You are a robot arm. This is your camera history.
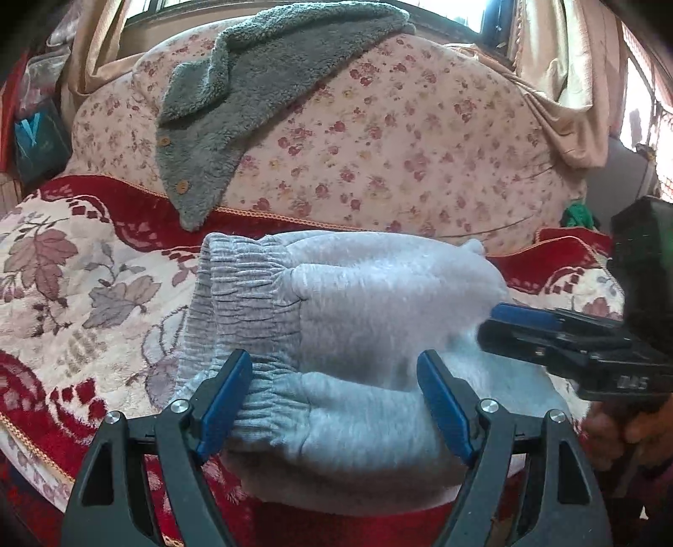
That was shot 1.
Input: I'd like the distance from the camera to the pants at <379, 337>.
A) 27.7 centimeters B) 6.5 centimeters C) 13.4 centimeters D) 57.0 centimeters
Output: C
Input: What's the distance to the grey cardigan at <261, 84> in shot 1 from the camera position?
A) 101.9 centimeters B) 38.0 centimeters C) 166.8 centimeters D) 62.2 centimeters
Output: B
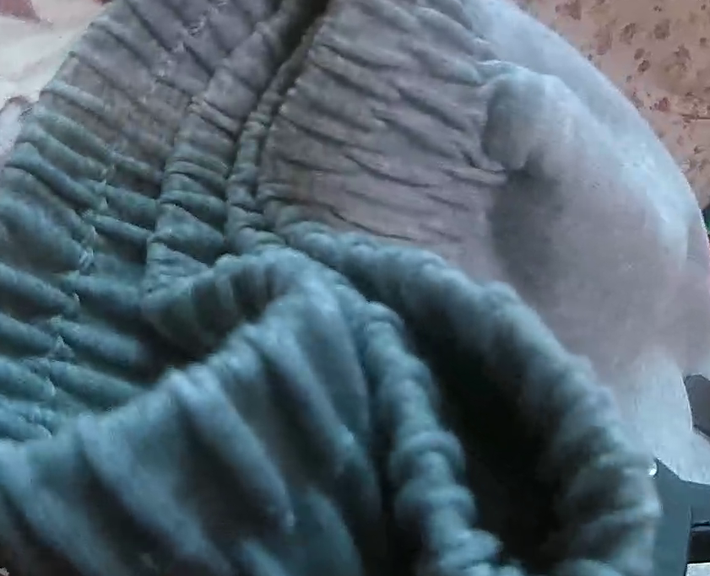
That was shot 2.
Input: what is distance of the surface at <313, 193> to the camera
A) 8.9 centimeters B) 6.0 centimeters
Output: A
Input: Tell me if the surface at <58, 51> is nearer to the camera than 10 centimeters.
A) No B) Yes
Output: A
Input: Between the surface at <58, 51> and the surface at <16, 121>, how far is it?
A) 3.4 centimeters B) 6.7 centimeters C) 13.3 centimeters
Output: B
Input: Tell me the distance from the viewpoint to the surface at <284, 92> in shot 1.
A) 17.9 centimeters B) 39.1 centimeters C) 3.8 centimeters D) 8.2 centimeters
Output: B
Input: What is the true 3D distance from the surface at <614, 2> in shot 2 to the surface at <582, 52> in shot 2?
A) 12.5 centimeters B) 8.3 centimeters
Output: B
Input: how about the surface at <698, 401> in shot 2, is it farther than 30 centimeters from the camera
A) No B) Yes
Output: A
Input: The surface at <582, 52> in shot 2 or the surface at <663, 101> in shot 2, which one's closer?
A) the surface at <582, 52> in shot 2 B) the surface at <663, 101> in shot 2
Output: A
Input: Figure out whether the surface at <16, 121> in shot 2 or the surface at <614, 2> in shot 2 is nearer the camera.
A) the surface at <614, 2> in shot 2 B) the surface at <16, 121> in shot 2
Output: B
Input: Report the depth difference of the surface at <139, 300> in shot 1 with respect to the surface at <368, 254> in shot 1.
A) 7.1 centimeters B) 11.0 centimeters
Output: B
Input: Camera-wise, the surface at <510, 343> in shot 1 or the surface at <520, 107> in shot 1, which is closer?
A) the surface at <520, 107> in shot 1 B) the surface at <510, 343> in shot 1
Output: B
